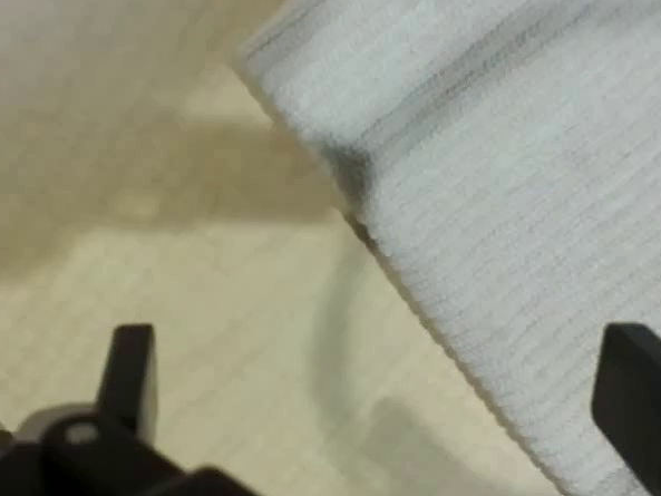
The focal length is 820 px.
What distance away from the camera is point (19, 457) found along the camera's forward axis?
0.11 m

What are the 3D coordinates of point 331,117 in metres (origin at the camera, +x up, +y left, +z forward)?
(0.039, 0.000, 0.250)

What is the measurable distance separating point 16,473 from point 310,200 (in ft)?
0.56

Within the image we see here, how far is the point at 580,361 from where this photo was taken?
268 mm

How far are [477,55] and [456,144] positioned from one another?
0.03 metres

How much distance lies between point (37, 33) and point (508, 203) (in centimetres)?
15.9

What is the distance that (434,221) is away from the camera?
0.848ft

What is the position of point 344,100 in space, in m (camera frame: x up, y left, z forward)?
(0.044, -0.004, 0.250)

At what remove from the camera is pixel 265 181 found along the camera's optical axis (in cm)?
26.9

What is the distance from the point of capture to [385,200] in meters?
0.26

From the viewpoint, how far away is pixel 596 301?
26.6 centimetres

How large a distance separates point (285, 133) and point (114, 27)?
0.07 metres

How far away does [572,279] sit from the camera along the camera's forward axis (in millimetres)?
265

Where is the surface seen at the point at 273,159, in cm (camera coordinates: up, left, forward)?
(2.9, 1.9, 26.8)

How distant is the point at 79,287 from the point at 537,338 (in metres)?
0.15

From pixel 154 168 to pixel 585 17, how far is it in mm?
139

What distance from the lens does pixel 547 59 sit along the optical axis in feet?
0.84

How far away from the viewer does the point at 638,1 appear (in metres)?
0.26
